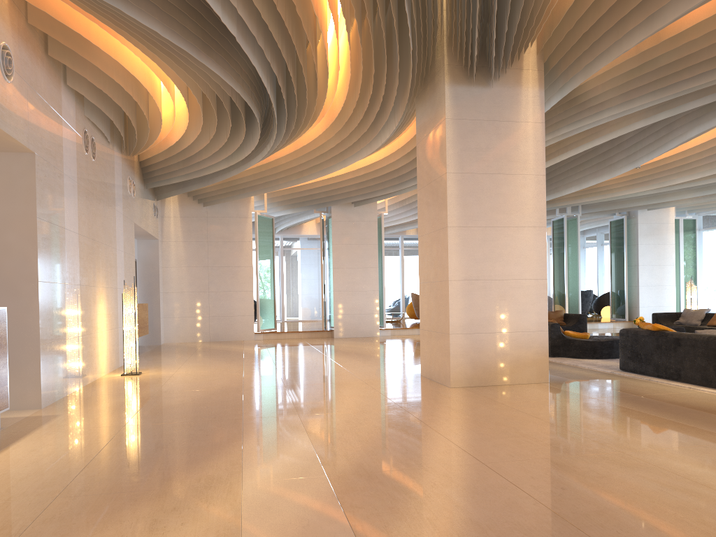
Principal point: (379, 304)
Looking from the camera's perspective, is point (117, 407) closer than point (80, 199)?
Yes

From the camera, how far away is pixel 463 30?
6.57 m

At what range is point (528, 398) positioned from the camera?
640 centimetres

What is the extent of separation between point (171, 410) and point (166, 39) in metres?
3.62

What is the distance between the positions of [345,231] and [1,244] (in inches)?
428

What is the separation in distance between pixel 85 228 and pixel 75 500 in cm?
576

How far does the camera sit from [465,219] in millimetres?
7240

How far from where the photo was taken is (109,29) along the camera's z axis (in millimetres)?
6757

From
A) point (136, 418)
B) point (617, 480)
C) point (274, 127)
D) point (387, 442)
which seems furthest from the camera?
point (274, 127)

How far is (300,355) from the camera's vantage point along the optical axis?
11.7 meters

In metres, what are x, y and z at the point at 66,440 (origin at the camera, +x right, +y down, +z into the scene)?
(-2.46, 1.06, 4.86)

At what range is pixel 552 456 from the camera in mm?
4075

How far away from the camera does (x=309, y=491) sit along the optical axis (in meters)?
3.44

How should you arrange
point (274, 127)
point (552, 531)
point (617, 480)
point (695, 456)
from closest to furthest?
point (552, 531) < point (617, 480) < point (695, 456) < point (274, 127)

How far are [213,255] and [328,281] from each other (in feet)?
10.6

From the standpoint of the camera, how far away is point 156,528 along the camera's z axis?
115 inches

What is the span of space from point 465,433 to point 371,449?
34.1 inches

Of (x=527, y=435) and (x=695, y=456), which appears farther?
(x=527, y=435)

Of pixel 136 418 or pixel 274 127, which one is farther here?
pixel 274 127

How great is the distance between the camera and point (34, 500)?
11.1ft

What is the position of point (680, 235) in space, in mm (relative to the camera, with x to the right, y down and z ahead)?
(9395, -2153, 19340)

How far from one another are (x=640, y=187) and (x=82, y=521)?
1460 cm

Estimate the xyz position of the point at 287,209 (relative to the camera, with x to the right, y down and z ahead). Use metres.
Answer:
(-2.60, -2.67, 17.42)
